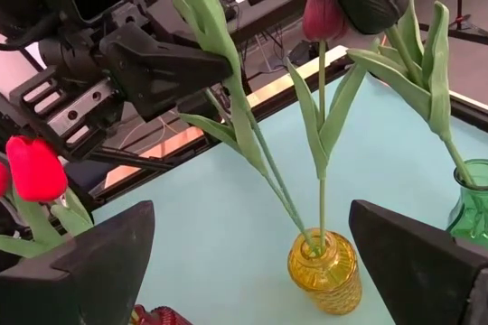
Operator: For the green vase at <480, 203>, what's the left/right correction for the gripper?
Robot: 208 mm to the right
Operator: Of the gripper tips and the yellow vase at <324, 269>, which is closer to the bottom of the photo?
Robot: the yellow vase at <324, 269>
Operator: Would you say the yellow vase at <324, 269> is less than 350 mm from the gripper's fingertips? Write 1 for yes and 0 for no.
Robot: 1
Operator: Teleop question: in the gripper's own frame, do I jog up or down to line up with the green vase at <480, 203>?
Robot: down
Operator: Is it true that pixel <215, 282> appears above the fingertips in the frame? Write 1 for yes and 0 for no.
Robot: 0
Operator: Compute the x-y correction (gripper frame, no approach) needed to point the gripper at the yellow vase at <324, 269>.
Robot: 82 mm to the right; 144 mm down
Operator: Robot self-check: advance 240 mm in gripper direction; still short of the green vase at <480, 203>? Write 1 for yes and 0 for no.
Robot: 0
